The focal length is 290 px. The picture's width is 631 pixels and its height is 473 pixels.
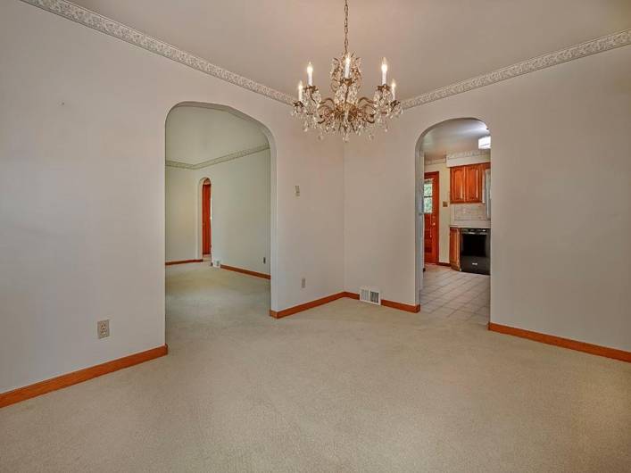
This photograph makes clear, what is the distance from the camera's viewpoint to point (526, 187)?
2961 millimetres

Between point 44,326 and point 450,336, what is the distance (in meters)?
3.46

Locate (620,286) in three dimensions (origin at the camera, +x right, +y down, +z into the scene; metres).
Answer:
(2.65, 0.43, 2.53)

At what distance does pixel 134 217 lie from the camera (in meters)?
2.45

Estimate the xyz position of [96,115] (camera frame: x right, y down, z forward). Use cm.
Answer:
(-168, -93, 224)

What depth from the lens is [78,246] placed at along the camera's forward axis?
7.18 ft

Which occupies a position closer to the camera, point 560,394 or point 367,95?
point 560,394

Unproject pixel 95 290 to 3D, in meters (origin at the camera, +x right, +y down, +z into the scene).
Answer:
(-1.71, 0.42, 2.26)

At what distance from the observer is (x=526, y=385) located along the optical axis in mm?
2127

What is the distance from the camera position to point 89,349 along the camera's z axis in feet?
7.30

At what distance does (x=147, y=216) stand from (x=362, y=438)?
2335 mm

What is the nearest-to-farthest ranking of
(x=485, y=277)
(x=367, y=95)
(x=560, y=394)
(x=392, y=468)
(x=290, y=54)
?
1. (x=392, y=468)
2. (x=560, y=394)
3. (x=290, y=54)
4. (x=367, y=95)
5. (x=485, y=277)

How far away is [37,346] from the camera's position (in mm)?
2020

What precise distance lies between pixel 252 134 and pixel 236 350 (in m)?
3.94

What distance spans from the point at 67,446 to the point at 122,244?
1373mm

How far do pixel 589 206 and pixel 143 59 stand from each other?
4129mm

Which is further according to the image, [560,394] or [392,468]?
[560,394]

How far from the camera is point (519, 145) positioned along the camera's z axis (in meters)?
2.97

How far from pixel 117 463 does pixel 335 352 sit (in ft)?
5.54

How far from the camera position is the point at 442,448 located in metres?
1.53

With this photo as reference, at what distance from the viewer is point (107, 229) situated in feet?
7.59

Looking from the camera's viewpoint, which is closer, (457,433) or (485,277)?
(457,433)

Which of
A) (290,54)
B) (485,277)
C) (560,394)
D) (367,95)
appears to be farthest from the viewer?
(485,277)
